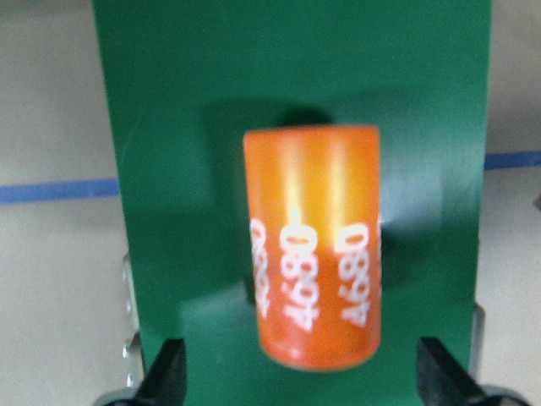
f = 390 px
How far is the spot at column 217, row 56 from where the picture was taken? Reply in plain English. It's 144 millimeters away.
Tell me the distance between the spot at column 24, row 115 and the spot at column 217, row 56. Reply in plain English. Estimated: 127 millimeters.
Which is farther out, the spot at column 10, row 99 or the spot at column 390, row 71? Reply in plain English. The spot at column 10, row 99.
